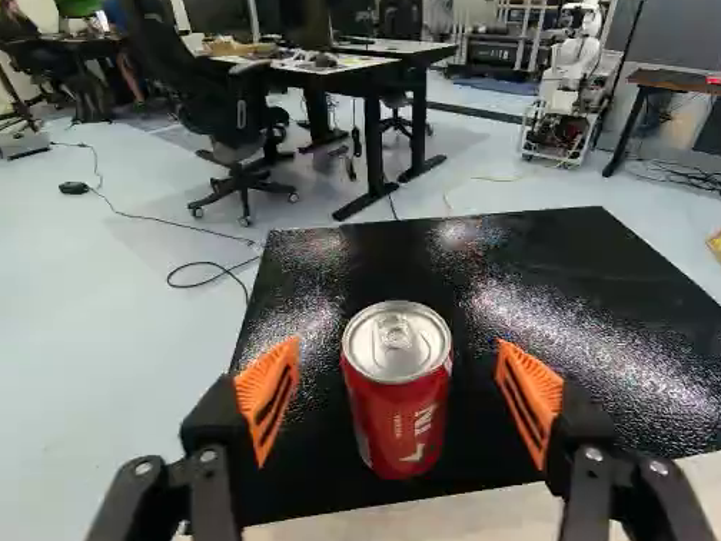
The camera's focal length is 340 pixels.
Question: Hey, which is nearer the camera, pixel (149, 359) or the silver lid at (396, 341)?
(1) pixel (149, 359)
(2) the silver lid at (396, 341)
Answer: (2) the silver lid at (396, 341)

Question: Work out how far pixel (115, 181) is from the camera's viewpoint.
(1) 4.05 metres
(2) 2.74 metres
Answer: (2) 2.74 metres

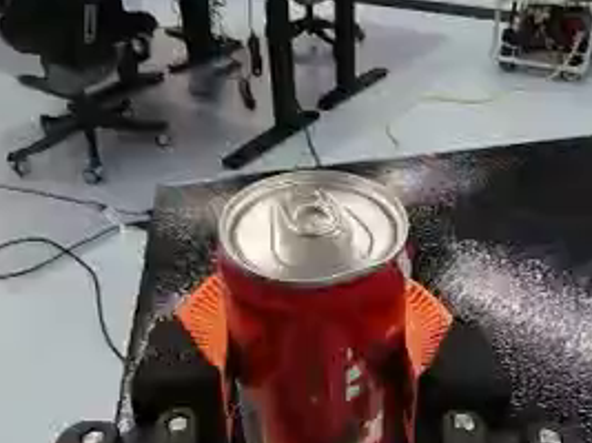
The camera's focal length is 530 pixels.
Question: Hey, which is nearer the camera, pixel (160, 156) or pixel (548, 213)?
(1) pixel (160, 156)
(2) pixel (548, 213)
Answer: (2) pixel (548, 213)

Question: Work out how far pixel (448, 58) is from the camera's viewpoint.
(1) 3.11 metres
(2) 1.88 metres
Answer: (1) 3.11 metres

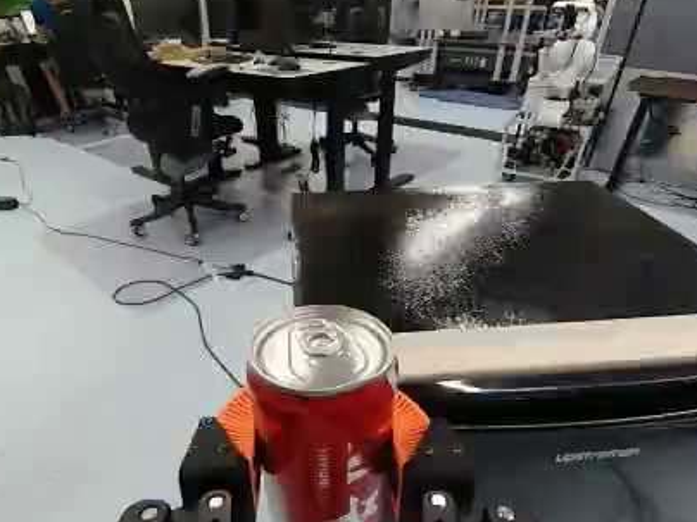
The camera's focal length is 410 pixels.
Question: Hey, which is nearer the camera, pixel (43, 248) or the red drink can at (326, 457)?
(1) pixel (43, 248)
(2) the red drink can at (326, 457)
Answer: (2) the red drink can at (326, 457)

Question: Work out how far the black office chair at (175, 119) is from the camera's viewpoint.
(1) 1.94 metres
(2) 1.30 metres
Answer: (1) 1.94 metres

